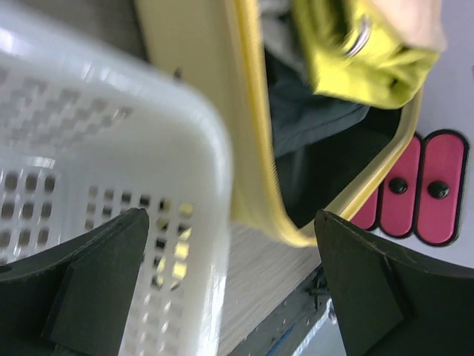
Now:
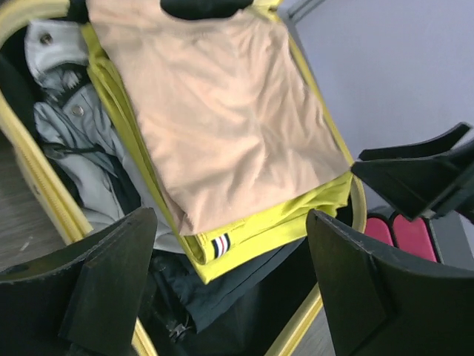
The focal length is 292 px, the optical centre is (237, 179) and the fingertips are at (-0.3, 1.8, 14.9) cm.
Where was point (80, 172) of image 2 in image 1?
out of view
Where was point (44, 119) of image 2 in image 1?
out of view
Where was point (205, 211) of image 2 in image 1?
out of view
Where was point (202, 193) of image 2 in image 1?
out of view
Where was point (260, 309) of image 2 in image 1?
[308, 172]
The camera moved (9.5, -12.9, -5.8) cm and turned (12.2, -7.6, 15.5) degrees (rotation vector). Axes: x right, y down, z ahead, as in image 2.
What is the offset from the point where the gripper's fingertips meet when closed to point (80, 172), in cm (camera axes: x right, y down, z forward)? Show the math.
Same point in image 1: out of view, so can't triangulate
Depth by eye ~ 26.1 cm
Right of the camera ~ -14.2 cm
Down from the camera ~ -0.7 cm
From the fingertips = (right, down, depth) - fingertips = (-14.2, -0.7, 26.1) - (-0.3, 1.8, 14.9) = (-13.9, -2.5, 11.2) cm
Between the fingers? no
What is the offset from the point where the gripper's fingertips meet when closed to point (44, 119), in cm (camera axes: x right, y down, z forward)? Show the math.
Same point in image 1: out of view, so can't triangulate
Depth by eye ~ 25.9 cm
Right of the camera ~ -17.4 cm
Down from the camera ~ -5.4 cm
From the fingertips = (right, down, depth) - fingertips = (-17.4, -5.4, 25.9) - (-0.3, 1.8, 14.9) = (-17.1, -7.2, 11.0) cm
Between the fingers? no
